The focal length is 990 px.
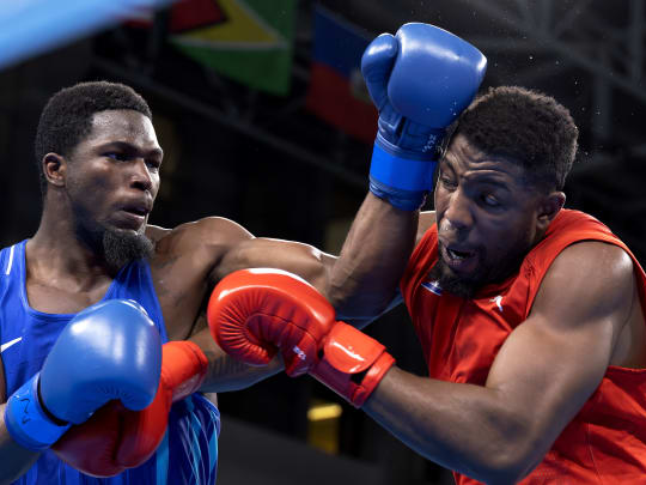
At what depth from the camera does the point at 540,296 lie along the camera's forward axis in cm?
190

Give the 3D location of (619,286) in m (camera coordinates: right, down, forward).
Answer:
(0.56, 0.08, 1.88)

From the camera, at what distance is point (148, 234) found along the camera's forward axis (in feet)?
8.75

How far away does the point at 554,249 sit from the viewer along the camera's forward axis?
6.41 ft

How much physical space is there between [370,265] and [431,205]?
0.92 ft

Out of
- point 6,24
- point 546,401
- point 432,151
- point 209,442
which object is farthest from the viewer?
point 6,24

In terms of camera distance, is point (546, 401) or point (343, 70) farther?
point (343, 70)

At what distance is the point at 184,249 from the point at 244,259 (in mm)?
167

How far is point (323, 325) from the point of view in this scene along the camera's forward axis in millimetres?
1889

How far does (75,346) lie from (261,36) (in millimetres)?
4485

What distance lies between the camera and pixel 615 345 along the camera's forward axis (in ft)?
6.32

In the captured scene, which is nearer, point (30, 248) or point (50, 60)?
point (30, 248)

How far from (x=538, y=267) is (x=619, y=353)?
227 millimetres

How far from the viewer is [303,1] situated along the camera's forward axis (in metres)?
7.29

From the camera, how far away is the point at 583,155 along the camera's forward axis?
2282mm

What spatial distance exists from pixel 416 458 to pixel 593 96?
3449mm

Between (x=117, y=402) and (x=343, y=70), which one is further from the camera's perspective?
(x=343, y=70)

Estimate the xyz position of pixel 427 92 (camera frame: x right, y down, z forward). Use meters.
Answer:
(0.21, -0.30, 1.98)

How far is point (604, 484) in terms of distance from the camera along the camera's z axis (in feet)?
6.27

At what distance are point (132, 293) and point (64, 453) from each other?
623 millimetres

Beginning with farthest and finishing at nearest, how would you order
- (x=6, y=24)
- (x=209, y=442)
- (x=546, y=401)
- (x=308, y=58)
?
(x=308, y=58), (x=6, y=24), (x=209, y=442), (x=546, y=401)

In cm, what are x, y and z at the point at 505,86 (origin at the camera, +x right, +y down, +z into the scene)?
(40, -34, 218)

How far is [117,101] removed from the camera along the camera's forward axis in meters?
2.58
